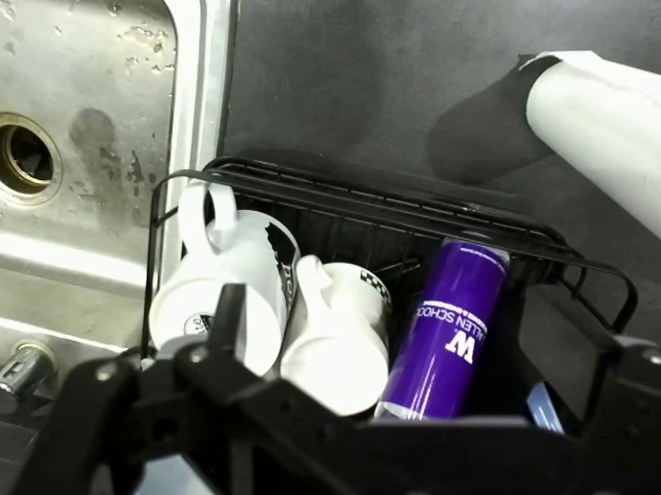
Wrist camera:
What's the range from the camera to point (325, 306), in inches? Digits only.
13.3
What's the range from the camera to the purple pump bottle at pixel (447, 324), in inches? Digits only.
12.5
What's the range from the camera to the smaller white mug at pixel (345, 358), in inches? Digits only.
12.7
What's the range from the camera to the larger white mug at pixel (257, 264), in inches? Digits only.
12.6
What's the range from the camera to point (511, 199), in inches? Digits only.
16.5
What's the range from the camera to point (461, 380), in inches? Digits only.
12.1
